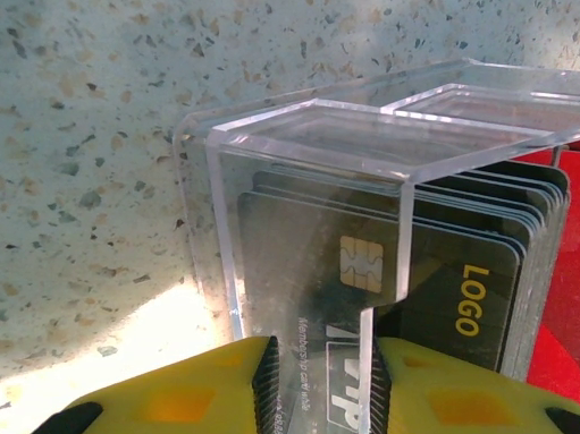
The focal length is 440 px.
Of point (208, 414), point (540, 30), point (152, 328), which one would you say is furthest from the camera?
point (540, 30)

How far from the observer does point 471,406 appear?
6.5cm

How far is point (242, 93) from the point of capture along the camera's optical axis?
0.094 metres

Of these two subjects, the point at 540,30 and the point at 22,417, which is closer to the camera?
the point at 22,417

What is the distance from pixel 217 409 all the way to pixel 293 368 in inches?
1.46

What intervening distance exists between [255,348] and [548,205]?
0.186 feet

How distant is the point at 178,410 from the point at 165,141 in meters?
0.049

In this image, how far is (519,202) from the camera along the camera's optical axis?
0.071m

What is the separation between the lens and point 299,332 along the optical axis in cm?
9.3

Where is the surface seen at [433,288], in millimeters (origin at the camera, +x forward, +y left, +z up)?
(76, -25, -12)

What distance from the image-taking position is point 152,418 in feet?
0.213

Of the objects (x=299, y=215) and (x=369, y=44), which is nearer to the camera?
(x=299, y=215)

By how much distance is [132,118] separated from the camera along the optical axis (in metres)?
0.083

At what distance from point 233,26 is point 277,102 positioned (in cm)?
1.9

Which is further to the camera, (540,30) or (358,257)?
(540,30)

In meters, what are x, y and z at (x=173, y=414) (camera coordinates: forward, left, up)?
(0.070, 0.018, -0.030)

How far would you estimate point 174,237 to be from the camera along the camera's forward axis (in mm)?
98

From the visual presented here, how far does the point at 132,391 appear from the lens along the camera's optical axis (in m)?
0.068

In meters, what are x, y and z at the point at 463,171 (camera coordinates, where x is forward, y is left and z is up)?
(0.074, -0.030, 0.008)

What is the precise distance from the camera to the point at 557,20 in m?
0.154

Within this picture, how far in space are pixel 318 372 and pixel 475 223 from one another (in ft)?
0.152

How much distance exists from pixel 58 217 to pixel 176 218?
0.074 ft

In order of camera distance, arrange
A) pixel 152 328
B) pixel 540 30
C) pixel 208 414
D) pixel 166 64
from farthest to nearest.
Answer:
pixel 540 30, pixel 152 328, pixel 166 64, pixel 208 414
